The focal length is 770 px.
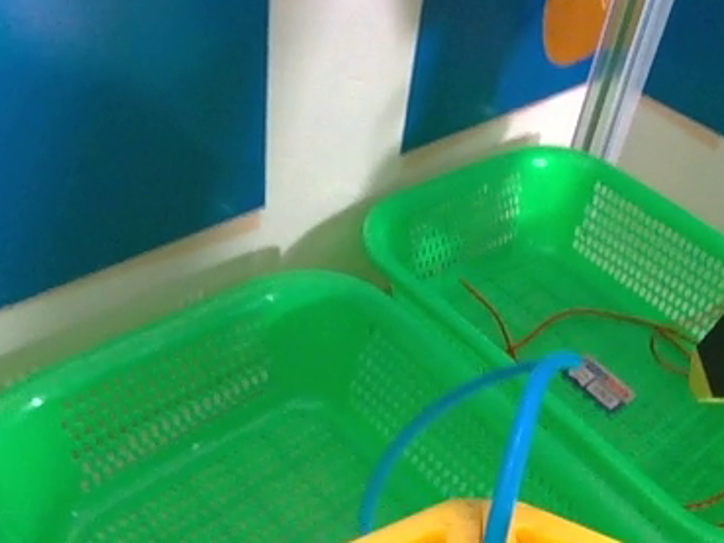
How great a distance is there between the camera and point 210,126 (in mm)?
463

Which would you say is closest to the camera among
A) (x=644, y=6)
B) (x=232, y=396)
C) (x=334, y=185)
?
(x=232, y=396)

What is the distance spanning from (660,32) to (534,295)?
27.7 cm

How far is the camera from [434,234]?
636mm

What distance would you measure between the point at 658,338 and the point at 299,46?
1.276 ft

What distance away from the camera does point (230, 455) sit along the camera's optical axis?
52.5 cm

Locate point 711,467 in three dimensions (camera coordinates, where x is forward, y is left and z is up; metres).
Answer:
(0.543, -0.258, -0.146)

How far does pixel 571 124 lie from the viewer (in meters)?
0.760

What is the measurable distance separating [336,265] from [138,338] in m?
0.193

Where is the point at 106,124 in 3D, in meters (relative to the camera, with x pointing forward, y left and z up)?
(0.418, 0.130, 0.076)

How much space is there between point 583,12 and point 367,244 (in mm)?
300

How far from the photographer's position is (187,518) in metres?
0.490

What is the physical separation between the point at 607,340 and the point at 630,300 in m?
0.055

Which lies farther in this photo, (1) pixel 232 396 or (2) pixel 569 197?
(2) pixel 569 197

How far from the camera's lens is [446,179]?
2.050 feet

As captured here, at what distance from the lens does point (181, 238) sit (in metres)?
0.499

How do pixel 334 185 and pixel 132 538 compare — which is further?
pixel 334 185

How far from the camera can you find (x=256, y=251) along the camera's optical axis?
552 mm

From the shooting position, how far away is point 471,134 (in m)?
0.648

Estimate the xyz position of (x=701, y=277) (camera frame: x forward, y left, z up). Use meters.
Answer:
(0.613, -0.283, -0.005)

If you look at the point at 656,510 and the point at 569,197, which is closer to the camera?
the point at 656,510

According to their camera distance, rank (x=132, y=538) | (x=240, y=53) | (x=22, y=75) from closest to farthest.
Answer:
1. (x=22, y=75)
2. (x=240, y=53)
3. (x=132, y=538)

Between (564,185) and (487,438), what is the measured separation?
0.308 m
